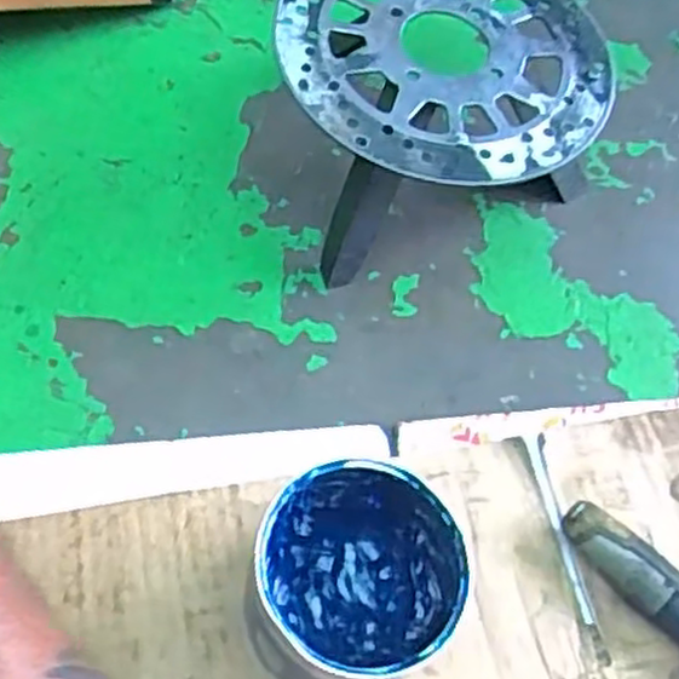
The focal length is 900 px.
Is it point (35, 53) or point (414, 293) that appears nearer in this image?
point (414, 293)

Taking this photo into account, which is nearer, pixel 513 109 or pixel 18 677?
pixel 18 677

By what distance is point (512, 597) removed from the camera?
529 millimetres

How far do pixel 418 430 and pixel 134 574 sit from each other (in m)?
0.191

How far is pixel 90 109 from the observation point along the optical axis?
2.168 ft

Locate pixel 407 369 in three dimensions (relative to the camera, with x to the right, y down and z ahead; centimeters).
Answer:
(4.4, 1.9, 59.3)

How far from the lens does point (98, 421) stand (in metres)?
0.548

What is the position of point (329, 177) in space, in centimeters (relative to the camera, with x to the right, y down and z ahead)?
(-0.7, -12.0, 65.5)

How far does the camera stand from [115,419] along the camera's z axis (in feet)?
1.802

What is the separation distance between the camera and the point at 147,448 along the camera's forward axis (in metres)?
0.538

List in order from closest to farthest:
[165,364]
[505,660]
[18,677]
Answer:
[18,677] → [505,660] → [165,364]

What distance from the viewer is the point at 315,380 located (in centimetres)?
58.0

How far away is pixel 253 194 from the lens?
25.30 inches

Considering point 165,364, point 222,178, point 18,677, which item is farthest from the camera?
point 222,178

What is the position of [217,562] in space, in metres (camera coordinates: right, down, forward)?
(-0.069, 0.124, 0.511)

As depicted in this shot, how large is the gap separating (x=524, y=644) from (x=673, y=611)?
3.23 inches

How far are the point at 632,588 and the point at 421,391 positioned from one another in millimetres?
162

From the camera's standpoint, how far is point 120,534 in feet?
1.673

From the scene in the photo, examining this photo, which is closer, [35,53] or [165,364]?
[165,364]

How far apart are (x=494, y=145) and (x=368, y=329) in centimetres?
15.1

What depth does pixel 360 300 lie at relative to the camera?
614 millimetres

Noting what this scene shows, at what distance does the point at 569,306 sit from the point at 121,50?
1.310 ft

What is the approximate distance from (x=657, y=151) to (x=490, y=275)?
19.4cm
